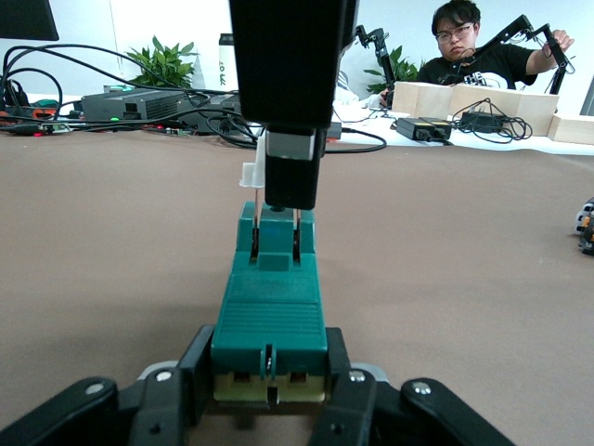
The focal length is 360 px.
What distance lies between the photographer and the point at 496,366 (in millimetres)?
165

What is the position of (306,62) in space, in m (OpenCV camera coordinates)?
(0.002, -0.054, 0.117)

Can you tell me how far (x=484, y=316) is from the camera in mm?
198

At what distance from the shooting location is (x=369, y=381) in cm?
11.4

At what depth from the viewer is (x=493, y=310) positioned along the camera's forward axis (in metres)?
0.203

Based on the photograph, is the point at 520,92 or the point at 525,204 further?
the point at 520,92

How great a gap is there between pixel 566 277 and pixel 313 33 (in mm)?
236

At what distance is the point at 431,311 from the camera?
0.201m

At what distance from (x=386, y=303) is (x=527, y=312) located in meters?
0.080

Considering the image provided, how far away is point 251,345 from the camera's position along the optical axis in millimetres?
131

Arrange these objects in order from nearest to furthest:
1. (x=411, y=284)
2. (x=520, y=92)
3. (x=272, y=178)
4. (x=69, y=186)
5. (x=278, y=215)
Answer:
(x=272, y=178) < (x=278, y=215) < (x=411, y=284) < (x=69, y=186) < (x=520, y=92)

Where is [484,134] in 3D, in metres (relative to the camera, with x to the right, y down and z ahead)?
(0.424, -0.212, 0.818)

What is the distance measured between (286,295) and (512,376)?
0.108 metres

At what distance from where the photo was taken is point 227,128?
620mm

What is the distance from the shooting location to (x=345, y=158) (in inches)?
20.43

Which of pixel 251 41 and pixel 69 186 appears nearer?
pixel 251 41

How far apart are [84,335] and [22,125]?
574 mm

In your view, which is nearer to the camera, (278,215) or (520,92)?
(278,215)

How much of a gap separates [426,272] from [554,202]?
244 millimetres

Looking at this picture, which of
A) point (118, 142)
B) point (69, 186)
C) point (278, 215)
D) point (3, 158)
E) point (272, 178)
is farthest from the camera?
point (118, 142)

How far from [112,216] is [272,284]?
0.659ft

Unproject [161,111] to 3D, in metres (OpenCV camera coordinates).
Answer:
(-0.267, -0.224, 0.691)

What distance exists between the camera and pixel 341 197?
0.368 m
